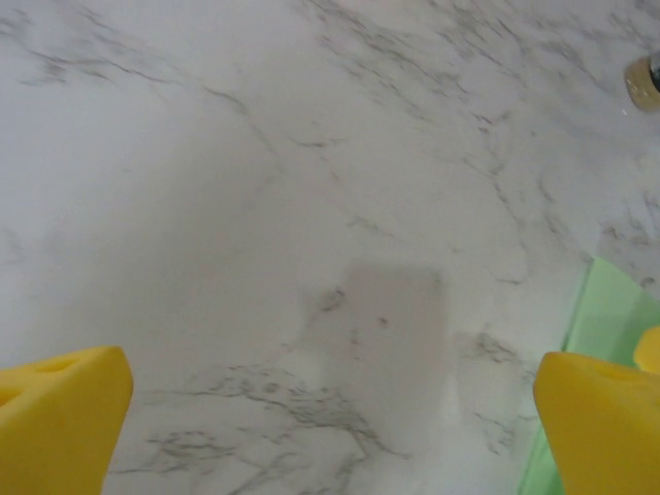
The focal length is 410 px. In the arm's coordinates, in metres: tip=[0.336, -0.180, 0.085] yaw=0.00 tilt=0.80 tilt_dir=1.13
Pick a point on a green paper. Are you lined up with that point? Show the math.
Green paper: pixel (615, 309)
Where the gripper would land if lowered straight down: (257, 350)
Error right in the picture ≈ 0.223 m
Error up in the picture ≈ 0.022 m
Picture right, in the arm's axes = (cos(yaw), sin(yaw)) = (cos(0.00), sin(0.00)) = (1.000, 0.000)
Picture up, in the arm's axes = (-sin(yaw), cos(yaw)) = (0.000, 1.000)
Move = error right · picture right + error up · picture up = 0.223 · (1.000, 0.000) + 0.022 · (0.000, 1.000) = (0.223, 0.022) m
Goal = tip + move = (0.336, -0.180) + (0.223, 0.022) = (0.559, -0.158) m
Distance to move = √(0.223² + 0.022²) = 0.224 m
Lined up (within 0.02 m)? 0.224 ≥ 0.02, so no
